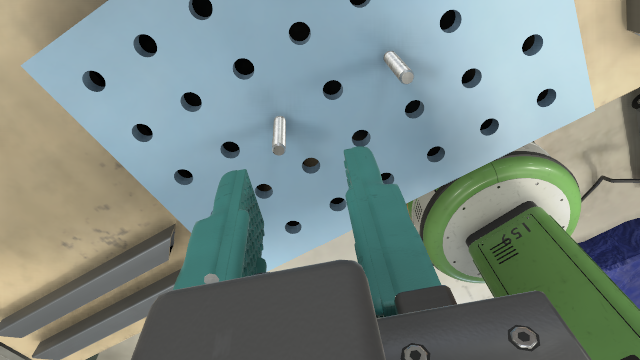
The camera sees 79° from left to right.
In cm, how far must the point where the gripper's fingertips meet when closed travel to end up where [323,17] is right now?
17.2

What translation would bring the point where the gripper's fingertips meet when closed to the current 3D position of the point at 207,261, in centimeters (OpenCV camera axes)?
(-2.4, 1.9, -5.0)

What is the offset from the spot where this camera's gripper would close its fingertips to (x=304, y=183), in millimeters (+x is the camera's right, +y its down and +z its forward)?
(-7, 0, 196)

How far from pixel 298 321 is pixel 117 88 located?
0.997 ft

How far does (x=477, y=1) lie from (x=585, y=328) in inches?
24.70

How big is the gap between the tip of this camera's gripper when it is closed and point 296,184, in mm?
197

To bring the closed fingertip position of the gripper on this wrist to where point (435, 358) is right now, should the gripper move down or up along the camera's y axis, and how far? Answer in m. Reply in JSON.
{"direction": "down", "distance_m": 0.026}

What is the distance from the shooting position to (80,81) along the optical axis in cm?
29.2

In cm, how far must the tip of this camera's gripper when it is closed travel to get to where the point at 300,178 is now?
19.3

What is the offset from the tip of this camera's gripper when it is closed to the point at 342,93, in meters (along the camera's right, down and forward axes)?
(0.025, -0.072, 0.154)

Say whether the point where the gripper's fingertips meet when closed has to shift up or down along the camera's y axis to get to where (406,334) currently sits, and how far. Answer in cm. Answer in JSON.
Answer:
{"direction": "down", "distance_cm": 2.4}

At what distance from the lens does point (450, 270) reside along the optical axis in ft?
3.331

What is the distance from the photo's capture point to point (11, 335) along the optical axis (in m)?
0.467

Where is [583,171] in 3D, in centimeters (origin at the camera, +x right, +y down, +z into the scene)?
(101.0, -3.3, 149.7)

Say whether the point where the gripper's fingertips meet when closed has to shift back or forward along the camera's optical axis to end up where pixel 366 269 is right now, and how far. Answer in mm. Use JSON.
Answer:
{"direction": "back", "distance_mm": 61}

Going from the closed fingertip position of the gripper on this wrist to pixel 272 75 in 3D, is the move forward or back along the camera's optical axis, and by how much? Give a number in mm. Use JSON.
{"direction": "forward", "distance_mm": 142}

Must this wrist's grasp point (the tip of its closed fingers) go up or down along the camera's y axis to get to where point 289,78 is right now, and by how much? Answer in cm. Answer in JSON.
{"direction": "up", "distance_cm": 8.2}

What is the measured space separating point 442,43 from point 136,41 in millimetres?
228

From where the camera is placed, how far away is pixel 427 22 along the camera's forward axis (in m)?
0.288

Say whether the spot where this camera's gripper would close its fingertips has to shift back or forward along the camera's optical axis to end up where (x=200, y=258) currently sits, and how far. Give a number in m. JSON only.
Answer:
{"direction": "back", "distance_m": 0.048}
